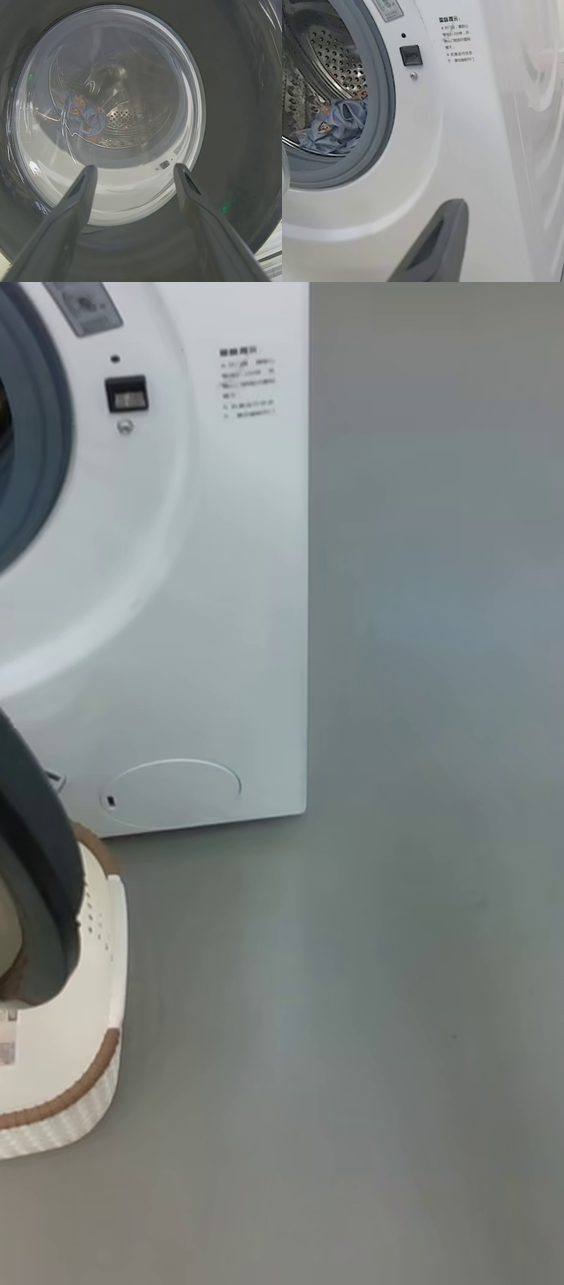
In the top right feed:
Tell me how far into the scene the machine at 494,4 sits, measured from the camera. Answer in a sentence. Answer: The distance between the lens and the machine at 494,4 is 42.3 cm.
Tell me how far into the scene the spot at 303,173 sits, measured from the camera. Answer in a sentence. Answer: The distance between the lens and the spot at 303,173 is 62.7 cm.
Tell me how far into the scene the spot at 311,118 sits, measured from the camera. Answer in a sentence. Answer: The distance between the lens and the spot at 311,118 is 70.9 cm.
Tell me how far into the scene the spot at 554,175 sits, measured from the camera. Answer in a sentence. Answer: The distance between the lens and the spot at 554,175 is 67.1 cm.
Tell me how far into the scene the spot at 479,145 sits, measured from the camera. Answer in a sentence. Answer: The distance between the lens and the spot at 479,145 is 46.4 cm.
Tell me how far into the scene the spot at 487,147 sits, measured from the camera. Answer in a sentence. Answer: The distance between the lens and the spot at 487,147 is 46.1 cm.
